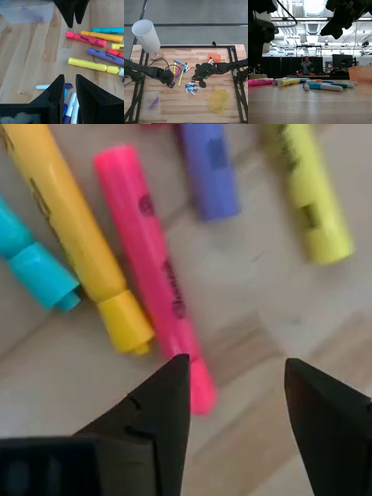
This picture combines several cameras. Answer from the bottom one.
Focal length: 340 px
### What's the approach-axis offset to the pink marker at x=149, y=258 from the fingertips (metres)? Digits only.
0.040

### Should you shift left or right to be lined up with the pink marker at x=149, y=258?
left

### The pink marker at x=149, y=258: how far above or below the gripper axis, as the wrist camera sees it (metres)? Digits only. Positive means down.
-0.029

